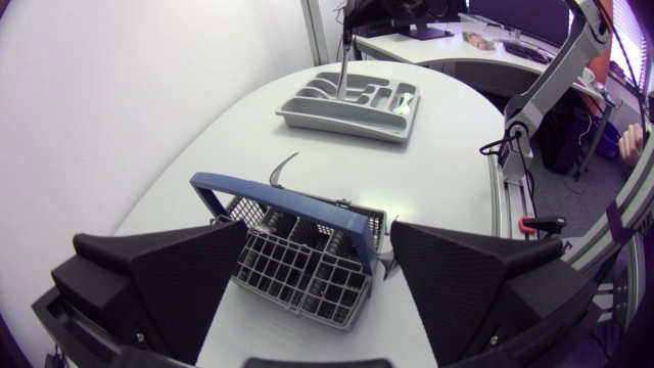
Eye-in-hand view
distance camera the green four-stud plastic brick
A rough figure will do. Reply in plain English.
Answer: I can't spot any green four-stud plastic brick.
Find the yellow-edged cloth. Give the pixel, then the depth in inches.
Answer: I can't tell, because I don't see any yellow-edged cloth.
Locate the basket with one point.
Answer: 308,276
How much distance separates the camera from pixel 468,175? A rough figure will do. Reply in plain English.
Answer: The camera depth at pixel 468,175 is 17 in.
